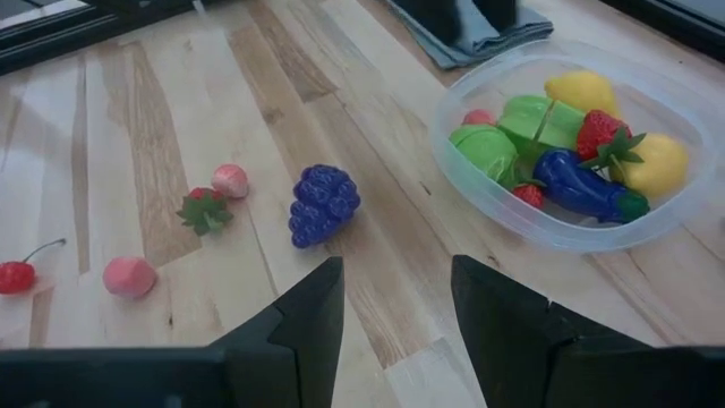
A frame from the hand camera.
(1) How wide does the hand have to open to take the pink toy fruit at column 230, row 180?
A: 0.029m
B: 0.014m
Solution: A
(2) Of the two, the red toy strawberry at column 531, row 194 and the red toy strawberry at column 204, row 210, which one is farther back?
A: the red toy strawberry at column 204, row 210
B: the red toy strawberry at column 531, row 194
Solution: A
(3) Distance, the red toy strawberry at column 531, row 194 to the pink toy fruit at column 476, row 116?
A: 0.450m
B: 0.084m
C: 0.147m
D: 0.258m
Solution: B
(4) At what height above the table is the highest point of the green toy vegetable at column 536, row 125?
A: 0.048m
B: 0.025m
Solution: A
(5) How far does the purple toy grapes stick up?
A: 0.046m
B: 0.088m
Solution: A
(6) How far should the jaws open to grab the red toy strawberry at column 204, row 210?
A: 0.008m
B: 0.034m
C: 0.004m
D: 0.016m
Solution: B
